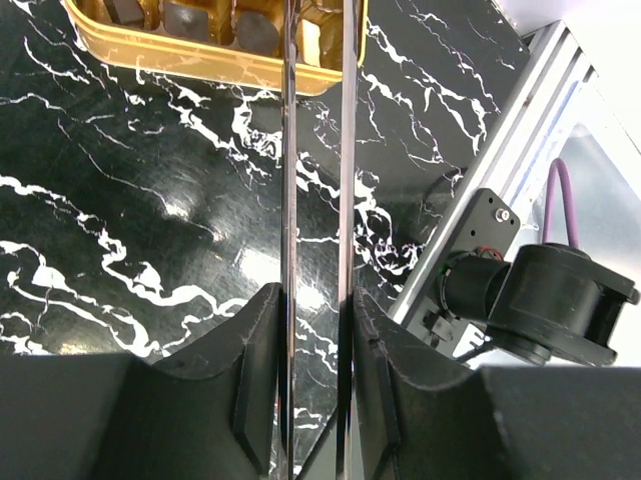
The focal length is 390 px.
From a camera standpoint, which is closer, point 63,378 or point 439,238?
point 63,378

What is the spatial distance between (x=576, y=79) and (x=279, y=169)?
383 millimetres

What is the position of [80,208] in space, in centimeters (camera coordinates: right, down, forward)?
(-16.3, -2.4, 26.2)

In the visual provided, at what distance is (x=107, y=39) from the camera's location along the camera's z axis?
0.220 m

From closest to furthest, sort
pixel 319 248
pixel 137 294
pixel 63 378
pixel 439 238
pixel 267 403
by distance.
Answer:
pixel 63 378
pixel 267 403
pixel 137 294
pixel 319 248
pixel 439 238

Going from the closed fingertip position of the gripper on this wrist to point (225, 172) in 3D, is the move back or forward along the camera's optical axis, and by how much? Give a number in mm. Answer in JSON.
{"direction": "forward", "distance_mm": 150}

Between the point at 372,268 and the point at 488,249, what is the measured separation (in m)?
0.131

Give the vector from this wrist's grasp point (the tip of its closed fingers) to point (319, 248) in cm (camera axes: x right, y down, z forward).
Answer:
(0.0, -1.5, 18.9)

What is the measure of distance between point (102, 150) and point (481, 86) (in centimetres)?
35.2

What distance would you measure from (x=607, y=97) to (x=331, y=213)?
0.402 meters

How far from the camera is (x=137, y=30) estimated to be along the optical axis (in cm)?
21.6

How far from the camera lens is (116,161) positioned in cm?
26.8

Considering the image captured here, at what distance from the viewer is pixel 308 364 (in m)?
0.344

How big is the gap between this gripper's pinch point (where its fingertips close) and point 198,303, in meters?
0.179

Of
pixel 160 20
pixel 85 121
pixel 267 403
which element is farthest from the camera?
pixel 85 121

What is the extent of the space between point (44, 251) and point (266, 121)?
0.181 meters

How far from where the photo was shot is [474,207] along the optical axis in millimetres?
391

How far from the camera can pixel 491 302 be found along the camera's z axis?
0.328 metres

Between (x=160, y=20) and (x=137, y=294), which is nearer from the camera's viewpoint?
(x=160, y=20)

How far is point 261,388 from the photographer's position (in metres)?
0.086

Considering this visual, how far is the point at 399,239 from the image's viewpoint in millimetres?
371

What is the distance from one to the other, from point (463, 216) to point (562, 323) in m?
0.157

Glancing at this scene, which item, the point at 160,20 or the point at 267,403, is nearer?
the point at 267,403

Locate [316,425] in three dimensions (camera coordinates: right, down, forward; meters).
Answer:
(-0.005, 0.165, 0.353)

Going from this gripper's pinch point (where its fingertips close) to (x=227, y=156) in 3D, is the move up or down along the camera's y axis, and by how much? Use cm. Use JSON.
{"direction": "up", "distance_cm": 8.6}

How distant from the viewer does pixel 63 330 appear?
26.4 cm

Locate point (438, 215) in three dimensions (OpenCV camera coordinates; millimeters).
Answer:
(115, -28, 388)
